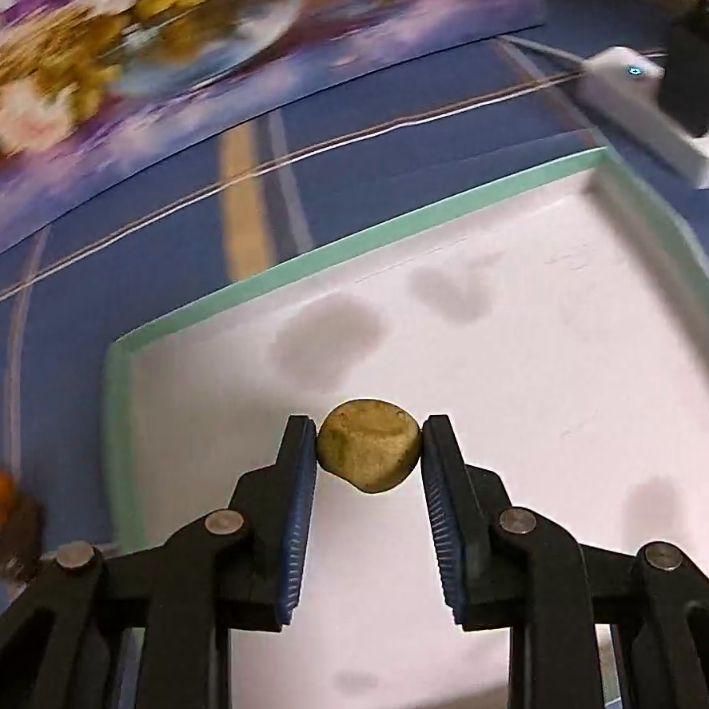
To move the black charger off the picture by the shortest route, should it be slid right or left?
Right.

If someone pokes the right side of the wrinkled yellow-brown fruit at (367, 441) from the camera's perspective, does it slide closer or farther with respect to the black charger?
Farther.

If pixel rows were numbered from the bottom of the photo upward, which of the wrinkled yellow-brown fruit at (367, 441) or the black charger would sit on a higher-numbered row?
The black charger.

Plotting raw top-origin pixel (x, y) centers on a standard y-up chart, which point sits nearer the chart's top, the wrinkled yellow-brown fruit at (367, 441) or the black charger?
The wrinkled yellow-brown fruit.

